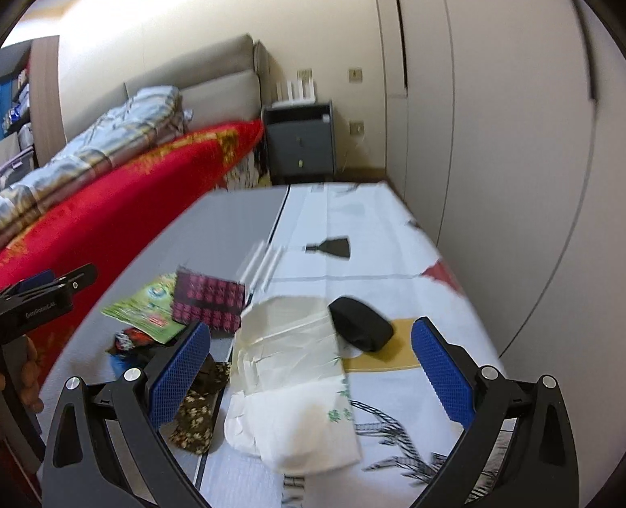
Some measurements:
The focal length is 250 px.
Estimate the distance from the camera to the surface at <178, 173>.

51.8 cm

Is the surface at <172, 277> nearer than 60 cm to the camera or not? True or false?

true

Quick one: depth of the surface at <392, 100>?

106.8 cm

What is the depth value of the surface at <387, 256>?

32.4 cm

Between the surface at <519, 296> and the surface at <313, 380>, which is nearer the lens?

the surface at <313, 380>

So how far is the surface at <313, 380> from the surface at <519, 296>?

38.2 cm

